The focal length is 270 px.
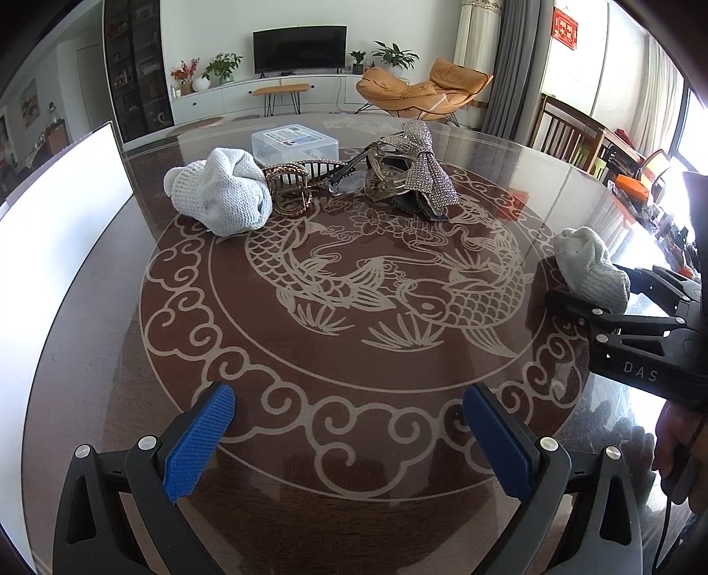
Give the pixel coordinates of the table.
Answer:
(110, 354)

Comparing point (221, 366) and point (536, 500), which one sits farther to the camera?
point (221, 366)

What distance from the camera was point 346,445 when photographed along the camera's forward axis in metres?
0.105

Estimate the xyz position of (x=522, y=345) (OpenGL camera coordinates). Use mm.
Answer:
(105, -23, -137)

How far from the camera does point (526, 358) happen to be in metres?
0.131

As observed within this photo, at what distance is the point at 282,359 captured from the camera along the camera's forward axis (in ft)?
0.419

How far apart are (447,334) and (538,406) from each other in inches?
2.69

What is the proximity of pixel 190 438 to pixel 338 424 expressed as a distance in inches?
2.46

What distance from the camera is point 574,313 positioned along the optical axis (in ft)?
0.407

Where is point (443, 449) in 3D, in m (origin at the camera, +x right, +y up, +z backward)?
(0.043, -0.064, -0.104)

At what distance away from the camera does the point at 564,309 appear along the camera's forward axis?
135 millimetres

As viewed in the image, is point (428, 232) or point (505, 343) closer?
point (505, 343)

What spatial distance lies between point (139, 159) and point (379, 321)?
49.4 centimetres

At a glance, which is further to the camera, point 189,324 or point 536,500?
point 189,324

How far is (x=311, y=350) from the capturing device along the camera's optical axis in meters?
0.132

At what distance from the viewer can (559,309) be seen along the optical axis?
141mm

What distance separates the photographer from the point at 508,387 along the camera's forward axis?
0.122 meters

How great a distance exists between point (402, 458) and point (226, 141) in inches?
16.63
